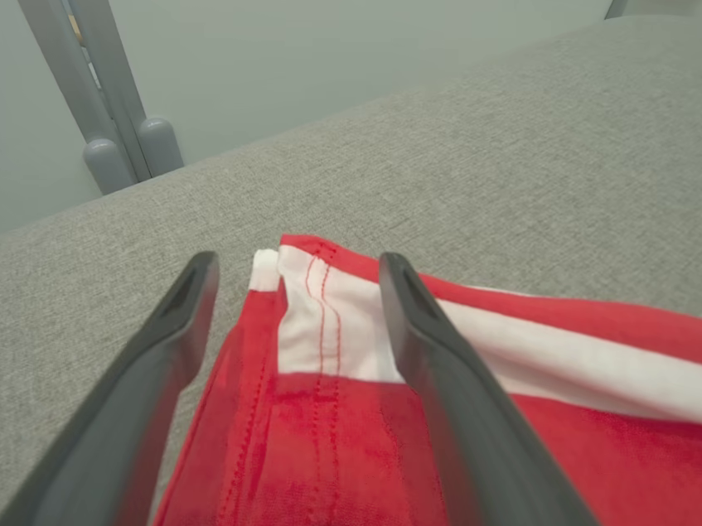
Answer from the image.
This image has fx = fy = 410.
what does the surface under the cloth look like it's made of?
It looks like a woven grey fabric covering.
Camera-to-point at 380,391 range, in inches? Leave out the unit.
4.7
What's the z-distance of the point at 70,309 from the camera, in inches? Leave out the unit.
5.5
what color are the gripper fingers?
Dark grey
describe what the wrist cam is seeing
Two dark gripper fingers are positioned around the edge of a piece of stitched fabric lying on a grey surface, with a pale wall or panel behind.
